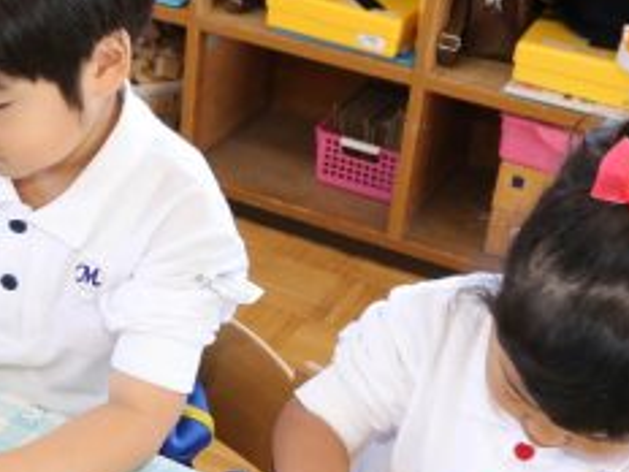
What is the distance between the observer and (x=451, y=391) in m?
1.13

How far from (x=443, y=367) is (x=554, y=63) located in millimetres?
1288

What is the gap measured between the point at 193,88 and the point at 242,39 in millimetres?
154

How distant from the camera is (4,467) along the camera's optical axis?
0.99 metres

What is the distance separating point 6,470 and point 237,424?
1.21ft

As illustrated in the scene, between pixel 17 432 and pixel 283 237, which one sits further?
pixel 283 237

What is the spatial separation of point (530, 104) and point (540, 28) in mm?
139

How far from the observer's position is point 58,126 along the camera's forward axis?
109cm

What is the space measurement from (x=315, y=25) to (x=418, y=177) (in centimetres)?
36

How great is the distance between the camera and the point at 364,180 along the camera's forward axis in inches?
108

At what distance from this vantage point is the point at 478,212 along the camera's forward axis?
8.90 feet

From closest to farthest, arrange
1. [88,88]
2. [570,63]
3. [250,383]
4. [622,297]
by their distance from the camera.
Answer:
1. [622,297]
2. [88,88]
3. [250,383]
4. [570,63]

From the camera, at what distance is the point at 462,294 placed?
1.14m

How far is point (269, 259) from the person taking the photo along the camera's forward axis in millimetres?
2636

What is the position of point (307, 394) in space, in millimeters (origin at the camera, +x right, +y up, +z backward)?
(-6, -137, -1152)

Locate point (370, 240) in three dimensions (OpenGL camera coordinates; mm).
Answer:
(107, -9, -2650)

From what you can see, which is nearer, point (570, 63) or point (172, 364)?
point (172, 364)

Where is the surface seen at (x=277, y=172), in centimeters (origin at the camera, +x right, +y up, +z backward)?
(-8, 13, -279)

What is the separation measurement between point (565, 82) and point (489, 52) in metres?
0.22

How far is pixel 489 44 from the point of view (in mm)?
2504

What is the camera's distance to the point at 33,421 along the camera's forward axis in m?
1.08

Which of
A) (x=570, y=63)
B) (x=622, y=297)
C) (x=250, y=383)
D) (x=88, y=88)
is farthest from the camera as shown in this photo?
(x=570, y=63)
